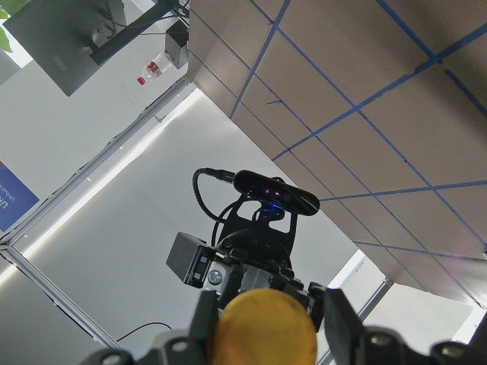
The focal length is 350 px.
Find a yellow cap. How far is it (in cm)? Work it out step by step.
Position in the image: (264, 327)
Edges: (217, 326), (313, 326)
Size in pixels = 313 - 217 = 96 px
True size ~ 3.6 cm
Distance from the camera = focal length * true size / size in pixels = 350 * 3.6 / 96 = 13.1 cm
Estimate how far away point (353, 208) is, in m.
1.179
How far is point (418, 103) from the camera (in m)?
0.599
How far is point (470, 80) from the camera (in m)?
0.490
